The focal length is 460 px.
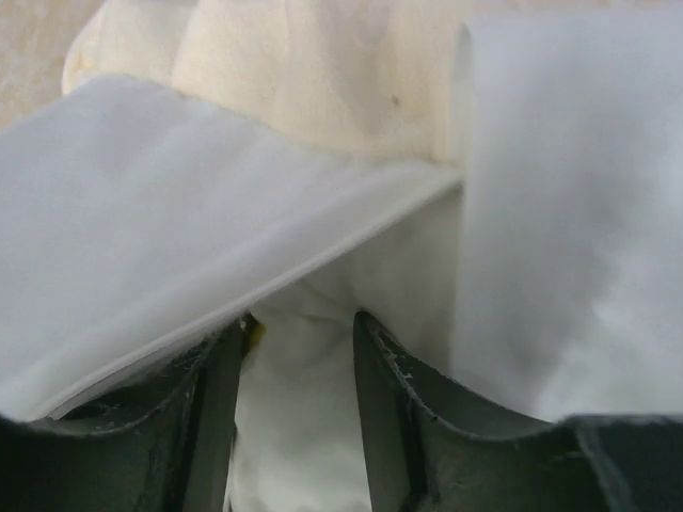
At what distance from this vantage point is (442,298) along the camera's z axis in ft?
0.451

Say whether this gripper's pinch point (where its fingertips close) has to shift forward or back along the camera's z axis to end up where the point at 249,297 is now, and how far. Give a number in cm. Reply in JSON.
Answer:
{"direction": "back", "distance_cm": 3.2}

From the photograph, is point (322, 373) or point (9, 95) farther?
point (9, 95)

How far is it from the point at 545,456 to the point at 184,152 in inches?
5.71

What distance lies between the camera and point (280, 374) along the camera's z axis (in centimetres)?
15.7

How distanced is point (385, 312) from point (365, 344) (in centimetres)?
2.3

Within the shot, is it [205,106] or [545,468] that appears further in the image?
[205,106]

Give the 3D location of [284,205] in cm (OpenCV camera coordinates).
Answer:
(-1.7, -1.5, 13.3)

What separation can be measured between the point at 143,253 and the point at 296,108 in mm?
68

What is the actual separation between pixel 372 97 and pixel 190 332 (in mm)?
92

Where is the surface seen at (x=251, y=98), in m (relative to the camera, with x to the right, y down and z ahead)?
(-0.032, -0.055, 0.161)

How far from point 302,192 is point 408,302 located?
46 mm

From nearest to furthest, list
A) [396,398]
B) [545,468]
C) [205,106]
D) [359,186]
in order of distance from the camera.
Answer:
[545,468] < [396,398] < [359,186] < [205,106]

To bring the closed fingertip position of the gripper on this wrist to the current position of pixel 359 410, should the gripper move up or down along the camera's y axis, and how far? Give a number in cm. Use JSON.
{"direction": "down", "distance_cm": 2.5}

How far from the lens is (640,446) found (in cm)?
3.4

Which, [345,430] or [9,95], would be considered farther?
[9,95]

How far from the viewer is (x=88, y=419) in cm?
6.5

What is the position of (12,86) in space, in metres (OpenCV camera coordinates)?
(-0.306, -0.158, 0.406)

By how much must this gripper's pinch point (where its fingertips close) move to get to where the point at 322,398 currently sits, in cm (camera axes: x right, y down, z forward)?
(0.8, 2.6, 0.5)

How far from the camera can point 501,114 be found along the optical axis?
137mm

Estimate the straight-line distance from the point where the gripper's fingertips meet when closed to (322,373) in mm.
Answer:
21

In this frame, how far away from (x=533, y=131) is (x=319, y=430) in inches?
4.46

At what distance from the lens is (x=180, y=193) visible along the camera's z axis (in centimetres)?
14.3

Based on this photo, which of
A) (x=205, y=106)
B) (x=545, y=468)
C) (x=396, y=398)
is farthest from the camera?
(x=205, y=106)

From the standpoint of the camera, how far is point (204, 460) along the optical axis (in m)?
0.090

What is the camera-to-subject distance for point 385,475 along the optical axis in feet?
0.313

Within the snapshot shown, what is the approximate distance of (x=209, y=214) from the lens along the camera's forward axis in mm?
135
